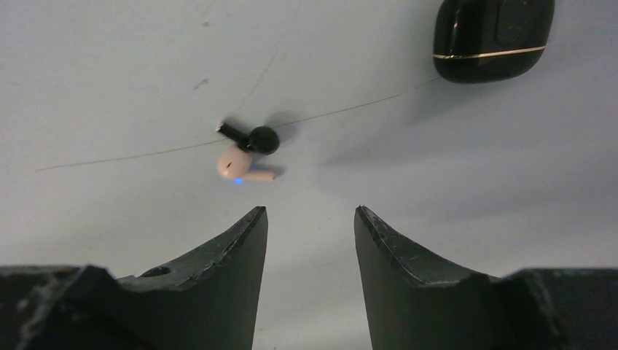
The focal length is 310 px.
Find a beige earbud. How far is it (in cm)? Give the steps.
Location: (235, 160)
Edges: (221, 156), (264, 181)
Apparent span = √((264 − 221)² + (181 − 156)²) = 50 px
Physical span ≈ 2.8 cm
Distance = focal length × physical span ÷ apparent span = 310 × 2.8 ÷ 50 = 17.4 cm
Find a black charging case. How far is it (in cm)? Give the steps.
Location: (492, 32)
Edges: (434, 41), (546, 41)
Apparent span = 546 − 434 = 112 px
Physical span ≈ 5.1 cm
Distance = focal length × physical span ÷ apparent span = 310 × 5.1 ÷ 112 = 14.1 cm
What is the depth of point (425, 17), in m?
0.151
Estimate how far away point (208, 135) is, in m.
0.161
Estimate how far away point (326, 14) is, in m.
0.144
